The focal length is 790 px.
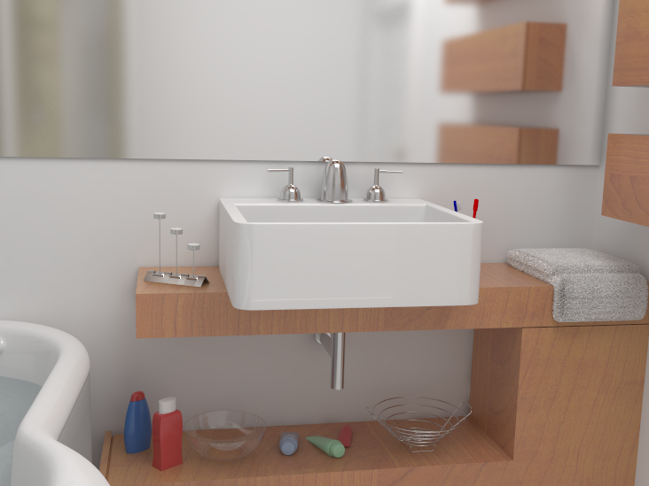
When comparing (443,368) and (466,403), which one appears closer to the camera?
(466,403)

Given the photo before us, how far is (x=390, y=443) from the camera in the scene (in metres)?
2.48

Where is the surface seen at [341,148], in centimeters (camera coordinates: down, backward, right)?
(-30, -248, 5)

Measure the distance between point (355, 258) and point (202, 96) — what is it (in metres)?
0.76

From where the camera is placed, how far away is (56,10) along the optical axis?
224cm

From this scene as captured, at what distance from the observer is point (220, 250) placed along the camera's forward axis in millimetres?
2374

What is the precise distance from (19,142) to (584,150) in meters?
1.80

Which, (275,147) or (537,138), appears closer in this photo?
(275,147)

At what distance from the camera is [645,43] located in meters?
2.14

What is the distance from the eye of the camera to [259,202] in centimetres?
235

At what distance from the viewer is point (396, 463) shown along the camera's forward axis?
2.35 metres

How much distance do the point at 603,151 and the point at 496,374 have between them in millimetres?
835

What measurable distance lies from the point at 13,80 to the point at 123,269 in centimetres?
64

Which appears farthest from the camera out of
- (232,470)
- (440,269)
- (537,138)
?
(537,138)

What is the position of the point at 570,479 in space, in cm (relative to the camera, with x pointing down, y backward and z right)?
(73, -244, 76)

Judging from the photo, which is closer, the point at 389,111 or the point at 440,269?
the point at 440,269

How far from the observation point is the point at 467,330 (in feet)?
8.80

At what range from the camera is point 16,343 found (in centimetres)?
222

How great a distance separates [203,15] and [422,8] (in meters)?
0.68

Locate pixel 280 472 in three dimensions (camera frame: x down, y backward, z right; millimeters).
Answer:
(660, -2266, -126)

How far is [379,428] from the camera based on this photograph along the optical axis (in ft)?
8.52

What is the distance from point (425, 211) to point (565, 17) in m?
0.80

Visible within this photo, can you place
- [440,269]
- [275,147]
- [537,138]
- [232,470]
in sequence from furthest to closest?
[537,138] > [275,147] > [232,470] > [440,269]
